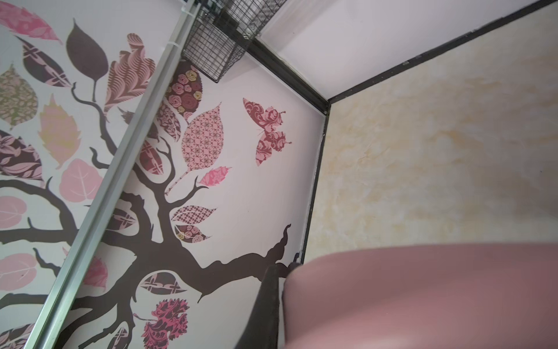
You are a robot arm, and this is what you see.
### Is pixel column 276, row 185 in front of pixel column 375, row 167, as seen from the camera? (yes/no)
No.

### Give the depth of pixel column 66, row 301 relative to the camera. Answer in inches.
It's roughly 11.2 inches from the lens.

### What's the distance to pixel column 100, row 244 from the camera position in inches?
Roughly 13.1 inches.

### Quick one: how much further out is pixel column 404, row 160 than pixel column 469, row 232 in inches?
Around 4.4 inches, I think.

### Pixel column 463, row 164 is how far from the camera in inches?
12.6 inches or so.

### If I drew a straight line from pixel column 66, row 301 to pixel column 375, row 167, how long would it be in inches?
About 22.7 inches apart.

